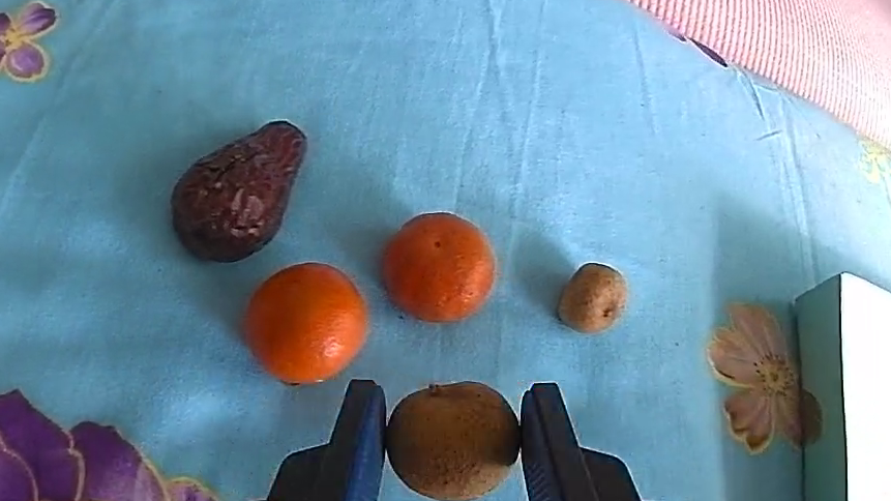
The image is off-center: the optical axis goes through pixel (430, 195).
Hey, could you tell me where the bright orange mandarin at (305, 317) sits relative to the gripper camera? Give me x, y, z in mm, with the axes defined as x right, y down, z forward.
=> [-38, 23, 170]
